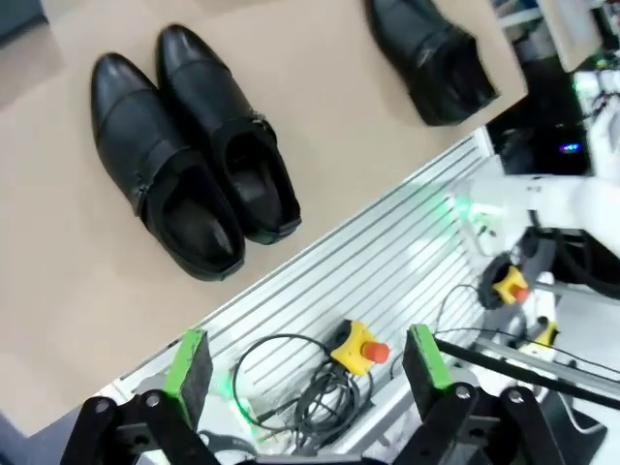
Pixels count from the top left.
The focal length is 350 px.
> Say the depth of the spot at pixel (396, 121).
The spot at pixel (396, 121) sits about 512 millimetres away.
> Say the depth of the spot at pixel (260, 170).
The spot at pixel (260, 170) sits about 350 millimetres away.
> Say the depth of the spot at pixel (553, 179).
The spot at pixel (553, 179) sits about 616 millimetres away.
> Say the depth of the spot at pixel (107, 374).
The spot at pixel (107, 374) sits about 343 millimetres away.
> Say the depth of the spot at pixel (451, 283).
The spot at pixel (451, 283) sits about 793 millimetres away.
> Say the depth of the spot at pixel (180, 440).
The spot at pixel (180, 440) sits about 77 millimetres away.
